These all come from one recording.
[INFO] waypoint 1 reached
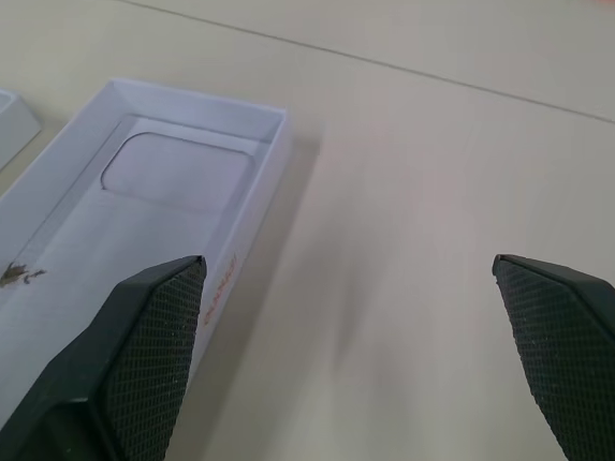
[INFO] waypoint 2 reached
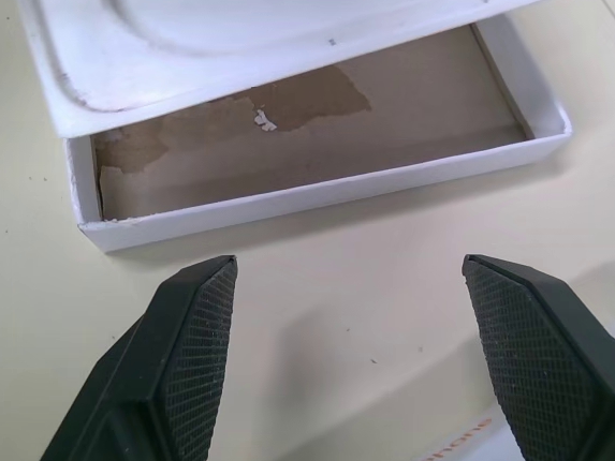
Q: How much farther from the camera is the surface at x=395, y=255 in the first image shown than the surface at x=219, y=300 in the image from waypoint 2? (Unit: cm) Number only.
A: 10.5
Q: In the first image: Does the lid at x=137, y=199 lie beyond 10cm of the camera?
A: Yep.
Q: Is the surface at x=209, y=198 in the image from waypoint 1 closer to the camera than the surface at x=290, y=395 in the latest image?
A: Nope.
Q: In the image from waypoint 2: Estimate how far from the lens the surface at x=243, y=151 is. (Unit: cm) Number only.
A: 16.5
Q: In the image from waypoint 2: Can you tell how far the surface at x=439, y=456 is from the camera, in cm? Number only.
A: 12.8
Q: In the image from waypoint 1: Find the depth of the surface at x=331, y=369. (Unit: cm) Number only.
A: 16.4
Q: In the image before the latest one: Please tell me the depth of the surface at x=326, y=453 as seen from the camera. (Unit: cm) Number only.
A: 14.7
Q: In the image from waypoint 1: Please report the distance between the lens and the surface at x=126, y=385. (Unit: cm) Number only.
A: 6.1
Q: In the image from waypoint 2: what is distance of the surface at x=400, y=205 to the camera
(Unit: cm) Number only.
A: 16.5
